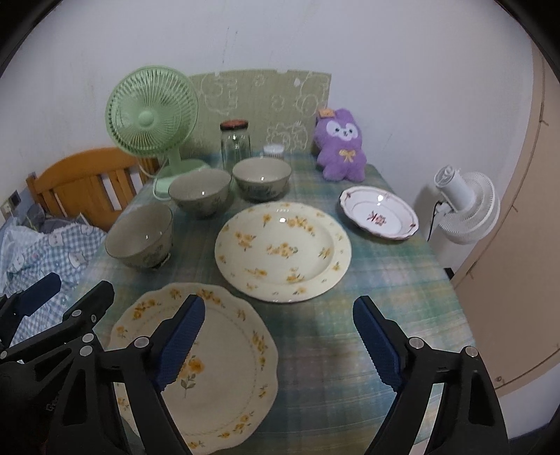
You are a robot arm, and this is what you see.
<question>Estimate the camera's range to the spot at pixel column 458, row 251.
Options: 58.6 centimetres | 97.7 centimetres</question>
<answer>97.7 centimetres</answer>
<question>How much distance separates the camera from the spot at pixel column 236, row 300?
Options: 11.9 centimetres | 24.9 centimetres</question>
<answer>24.9 centimetres</answer>
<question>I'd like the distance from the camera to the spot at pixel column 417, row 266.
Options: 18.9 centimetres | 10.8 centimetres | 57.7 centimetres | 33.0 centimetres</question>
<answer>33.0 centimetres</answer>
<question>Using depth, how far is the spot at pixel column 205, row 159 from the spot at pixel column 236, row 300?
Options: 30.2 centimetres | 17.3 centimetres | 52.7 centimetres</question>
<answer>52.7 centimetres</answer>
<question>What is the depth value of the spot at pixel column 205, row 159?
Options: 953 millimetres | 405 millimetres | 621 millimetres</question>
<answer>621 millimetres</answer>
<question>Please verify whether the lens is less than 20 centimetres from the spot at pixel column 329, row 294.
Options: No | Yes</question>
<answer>No</answer>
